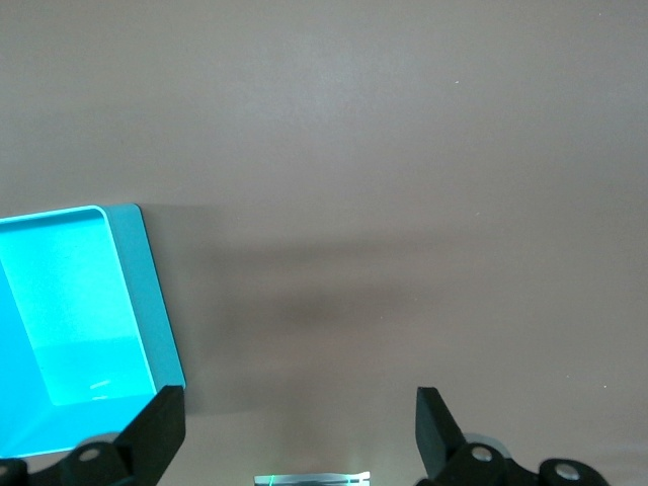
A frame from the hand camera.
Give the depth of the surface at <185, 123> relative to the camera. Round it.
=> It's roughly 0.53m from the lens.
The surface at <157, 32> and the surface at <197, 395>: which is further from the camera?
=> The surface at <197, 395> is more distant.
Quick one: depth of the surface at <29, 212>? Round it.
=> About 0.56m.
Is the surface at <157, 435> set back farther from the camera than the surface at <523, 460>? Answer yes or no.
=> No
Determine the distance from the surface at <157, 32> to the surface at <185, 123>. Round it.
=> approx 0.12m
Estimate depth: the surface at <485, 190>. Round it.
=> Roughly 0.55m.
